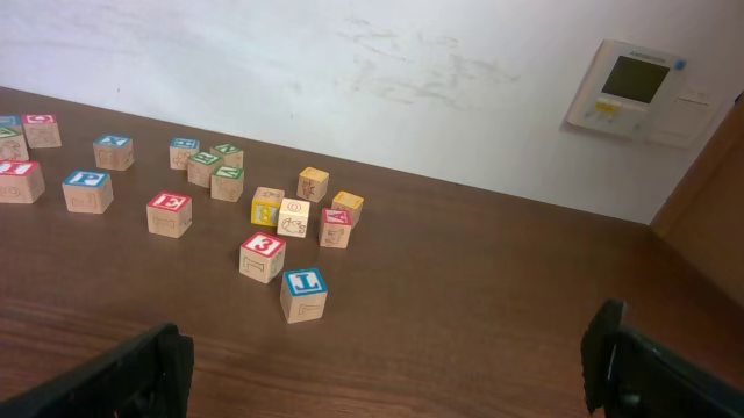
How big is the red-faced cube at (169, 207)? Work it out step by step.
True size ≈ 4.3 cm
Edge pixels: (169, 192), (169, 236)
Apparent size = 236 − 192 = 44 px
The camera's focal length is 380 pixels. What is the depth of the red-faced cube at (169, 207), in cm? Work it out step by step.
Distance = focal length × true size / apparent size = 380 × 4.3 / 44 = 37.1 cm
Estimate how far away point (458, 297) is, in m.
0.386
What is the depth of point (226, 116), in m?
0.588
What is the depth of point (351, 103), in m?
0.577
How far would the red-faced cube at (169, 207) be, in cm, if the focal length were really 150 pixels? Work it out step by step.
Distance = focal length × true size / apparent size = 150 × 4.3 / 44 = 14.7 cm
